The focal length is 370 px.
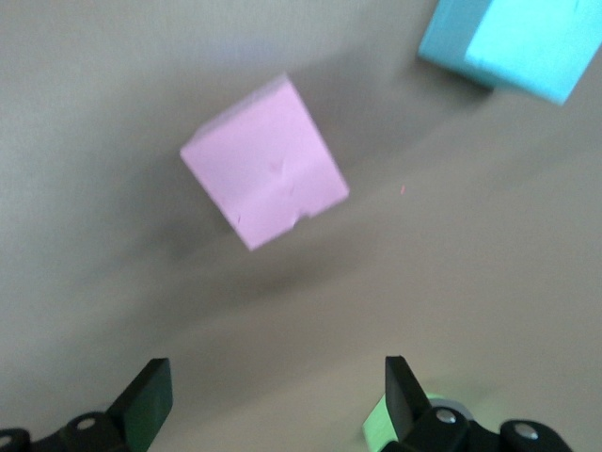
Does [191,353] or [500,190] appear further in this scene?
[191,353]

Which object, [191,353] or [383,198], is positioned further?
[191,353]

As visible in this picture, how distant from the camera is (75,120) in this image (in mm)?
206

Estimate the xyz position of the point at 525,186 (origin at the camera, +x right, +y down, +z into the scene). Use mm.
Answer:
(157, -29, 256)

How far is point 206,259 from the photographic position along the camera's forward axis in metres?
0.257

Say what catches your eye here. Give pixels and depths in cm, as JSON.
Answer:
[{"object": "light blue block", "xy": [512, 42], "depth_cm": 15.5}, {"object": "loose pink block", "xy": [264, 162], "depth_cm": 17.0}]

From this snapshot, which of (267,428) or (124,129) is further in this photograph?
(267,428)

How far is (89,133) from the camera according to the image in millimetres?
211

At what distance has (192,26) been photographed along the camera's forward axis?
19.1cm

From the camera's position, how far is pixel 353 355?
316mm

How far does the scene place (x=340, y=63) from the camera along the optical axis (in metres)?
0.207

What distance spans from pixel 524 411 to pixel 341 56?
15.71 inches

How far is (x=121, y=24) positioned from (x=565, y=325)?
0.409 metres

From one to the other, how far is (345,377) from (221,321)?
0.127 m

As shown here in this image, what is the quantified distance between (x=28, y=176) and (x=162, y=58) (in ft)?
0.362

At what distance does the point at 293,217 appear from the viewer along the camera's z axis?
7.28 inches

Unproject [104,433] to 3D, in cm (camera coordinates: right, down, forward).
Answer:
(-5.4, 5.6, 9.8)

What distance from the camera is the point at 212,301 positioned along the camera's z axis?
0.275 m
